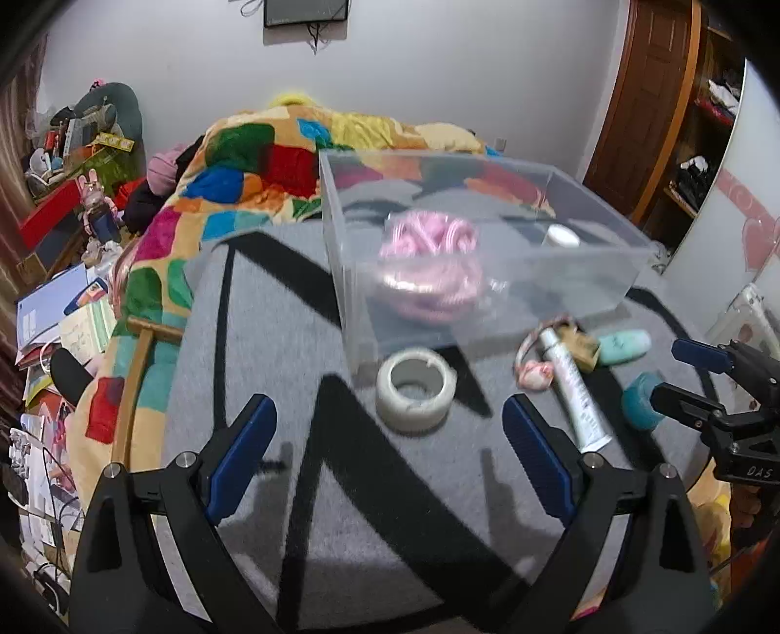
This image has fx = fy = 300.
quick one: x, y, z of the white tape roll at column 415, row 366 from the camera in cm? axes x right, y up, z forward.
=> (1.3, -2.6, 15.2)
